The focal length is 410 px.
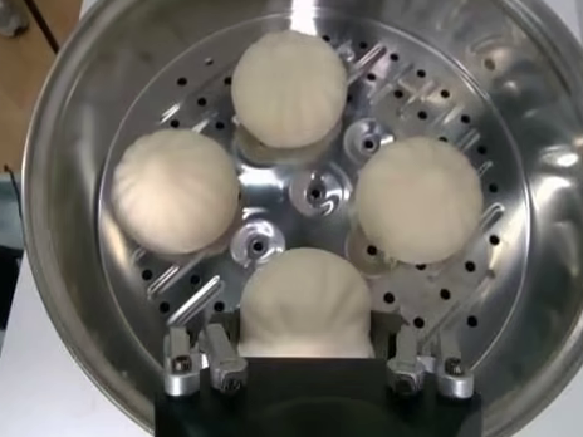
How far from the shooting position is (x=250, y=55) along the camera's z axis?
26.2cm

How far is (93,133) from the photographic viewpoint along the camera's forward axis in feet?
0.836

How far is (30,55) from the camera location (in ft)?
4.363

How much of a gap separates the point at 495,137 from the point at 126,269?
0.846 ft

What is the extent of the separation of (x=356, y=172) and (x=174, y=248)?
128 mm

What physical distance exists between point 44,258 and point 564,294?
0.840ft

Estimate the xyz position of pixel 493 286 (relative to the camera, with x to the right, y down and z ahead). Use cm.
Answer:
(12.5, 4.3, 25.7)

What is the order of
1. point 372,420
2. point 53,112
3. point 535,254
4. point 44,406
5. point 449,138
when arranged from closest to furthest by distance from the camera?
point 372,420, point 53,112, point 535,254, point 449,138, point 44,406

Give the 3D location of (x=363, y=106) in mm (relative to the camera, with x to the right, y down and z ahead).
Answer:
(50, -79, 290)

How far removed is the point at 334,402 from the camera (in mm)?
136

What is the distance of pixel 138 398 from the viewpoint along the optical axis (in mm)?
172

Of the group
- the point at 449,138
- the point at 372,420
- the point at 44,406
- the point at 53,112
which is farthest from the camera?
the point at 44,406

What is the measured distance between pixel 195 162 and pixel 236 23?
5.29 inches

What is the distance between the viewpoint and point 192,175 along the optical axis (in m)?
0.228

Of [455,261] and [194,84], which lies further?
[194,84]

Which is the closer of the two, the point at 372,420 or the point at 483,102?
the point at 372,420

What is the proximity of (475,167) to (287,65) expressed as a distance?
0.470 feet

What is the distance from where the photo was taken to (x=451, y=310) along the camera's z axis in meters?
0.254

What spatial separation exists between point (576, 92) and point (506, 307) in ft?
0.415

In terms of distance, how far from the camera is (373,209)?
0.244 meters

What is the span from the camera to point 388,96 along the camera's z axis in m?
0.292

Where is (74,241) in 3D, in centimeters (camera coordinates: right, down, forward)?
(-12.0, 1.3, 22.5)

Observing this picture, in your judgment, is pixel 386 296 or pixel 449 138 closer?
pixel 386 296
